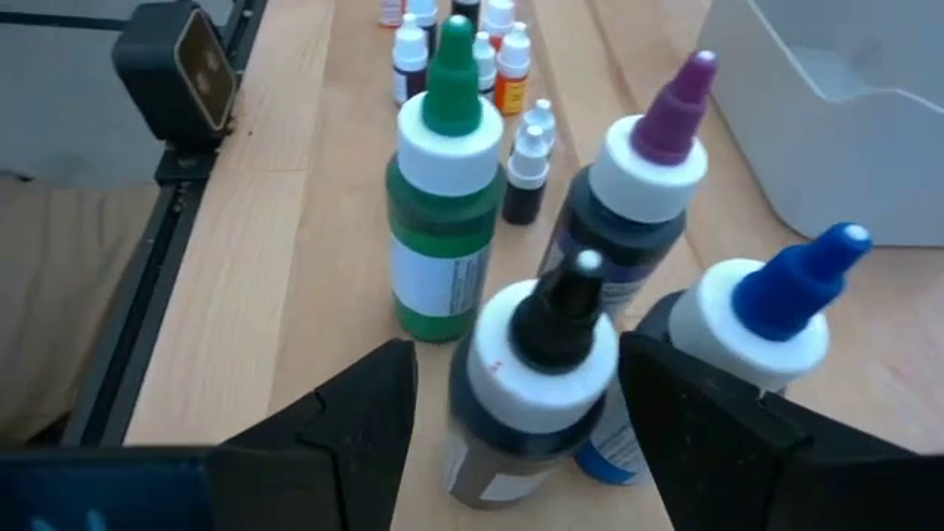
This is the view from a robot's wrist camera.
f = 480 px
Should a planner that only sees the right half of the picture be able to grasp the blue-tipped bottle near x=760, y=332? yes
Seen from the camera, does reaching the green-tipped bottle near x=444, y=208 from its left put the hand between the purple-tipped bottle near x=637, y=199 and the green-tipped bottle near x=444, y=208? no
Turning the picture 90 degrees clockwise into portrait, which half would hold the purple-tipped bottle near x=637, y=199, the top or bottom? bottom
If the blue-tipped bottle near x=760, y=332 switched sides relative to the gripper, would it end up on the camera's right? no
